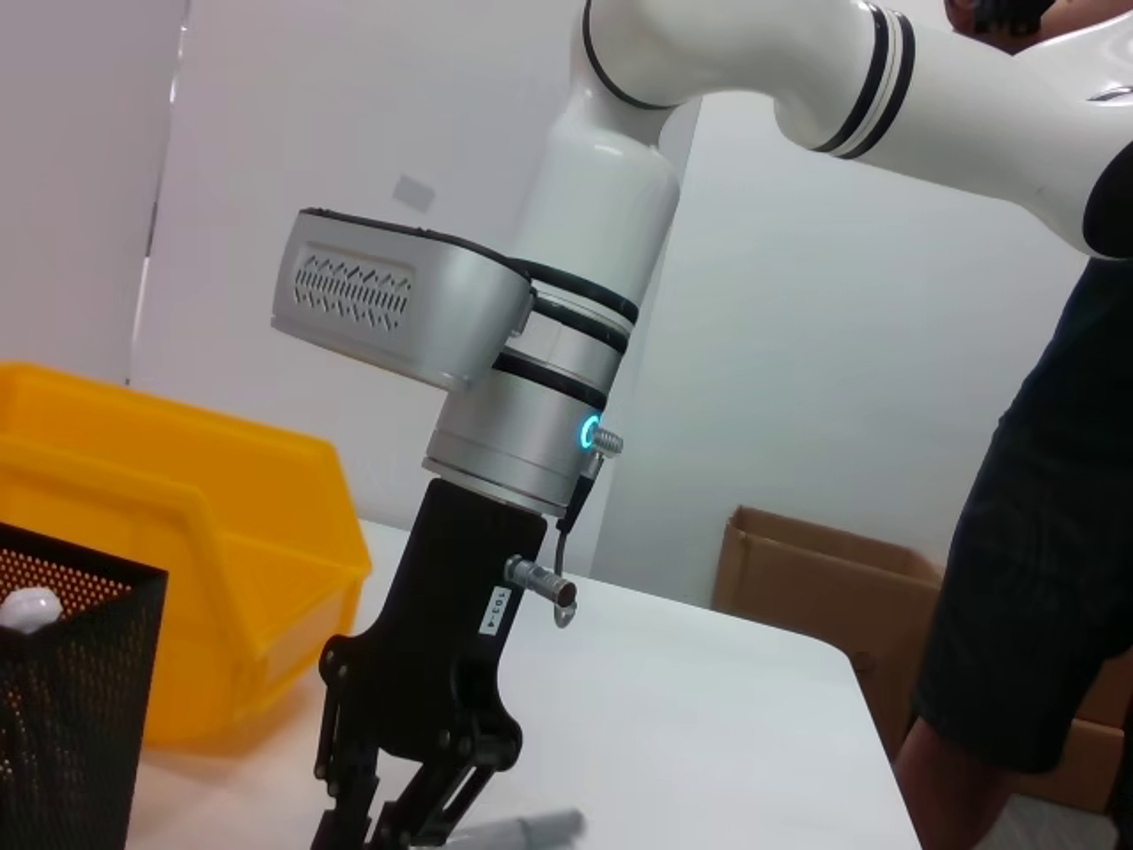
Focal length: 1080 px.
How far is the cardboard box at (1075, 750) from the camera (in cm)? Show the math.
True span ≈ 21.3 cm
Edges: (1061, 803), (1084, 721)
Span in pixels = √((1084 - 1061)² + (803 - 721)²) = 85 px
Depth = focal length × true span / span in pixels = 1080 × 21.3 / 85 = 270.6 cm
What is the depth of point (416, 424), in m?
0.857
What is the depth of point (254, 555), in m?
0.554
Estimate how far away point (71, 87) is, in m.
0.701
